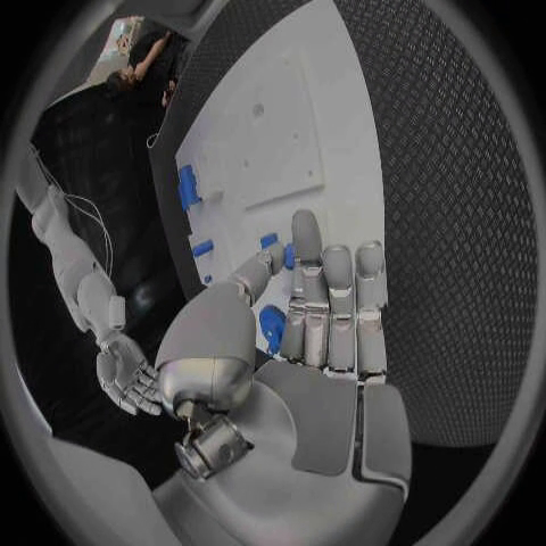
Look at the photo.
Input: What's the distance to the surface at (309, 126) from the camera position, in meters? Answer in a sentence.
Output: From the viewpoint of this photo, the surface at (309, 126) is 0.113 meters away.
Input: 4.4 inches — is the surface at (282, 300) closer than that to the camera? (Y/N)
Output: N
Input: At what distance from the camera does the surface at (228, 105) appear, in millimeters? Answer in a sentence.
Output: The camera is separated from the surface at (228, 105) by 154 millimeters.
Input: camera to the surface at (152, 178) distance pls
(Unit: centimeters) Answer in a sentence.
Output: The z-distance from the camera to the surface at (152, 178) is 46.9 centimeters.
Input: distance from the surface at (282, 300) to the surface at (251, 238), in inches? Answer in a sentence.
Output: As the crow flies, the surface at (282, 300) to the surface at (251, 238) is 3.2 inches.
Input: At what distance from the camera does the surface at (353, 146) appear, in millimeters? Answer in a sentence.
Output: The z-distance from the camera to the surface at (353, 146) is 104 millimeters.
